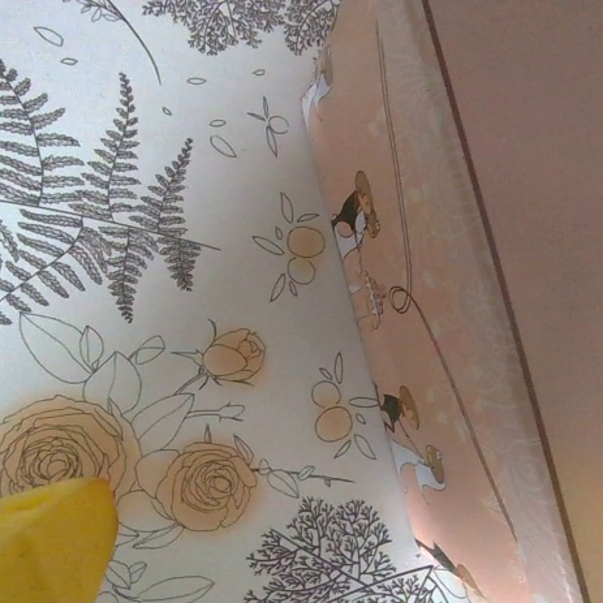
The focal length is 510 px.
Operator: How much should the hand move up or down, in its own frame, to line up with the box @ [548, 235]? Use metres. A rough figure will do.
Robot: up: 0.04m
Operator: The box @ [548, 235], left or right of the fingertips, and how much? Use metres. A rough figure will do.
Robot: right: 0.03m
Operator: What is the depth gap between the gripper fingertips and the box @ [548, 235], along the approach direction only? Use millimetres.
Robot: about 25mm
